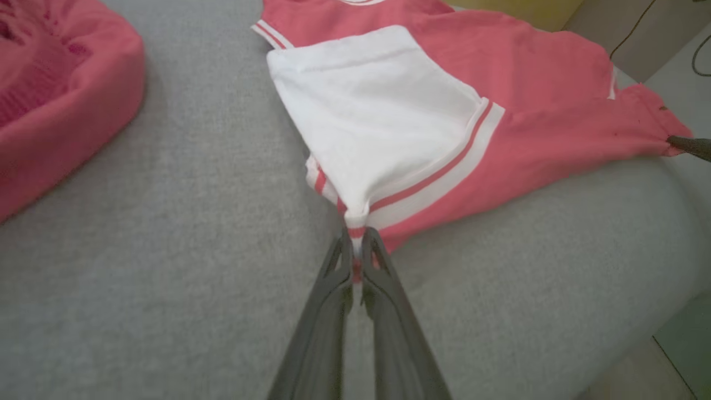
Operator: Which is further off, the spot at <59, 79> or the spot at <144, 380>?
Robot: The spot at <59, 79>.
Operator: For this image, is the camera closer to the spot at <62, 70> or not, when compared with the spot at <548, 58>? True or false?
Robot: True.
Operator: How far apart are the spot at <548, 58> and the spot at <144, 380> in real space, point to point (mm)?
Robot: Roughly 428 mm.
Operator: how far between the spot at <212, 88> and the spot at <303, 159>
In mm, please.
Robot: Roughly 70 mm.
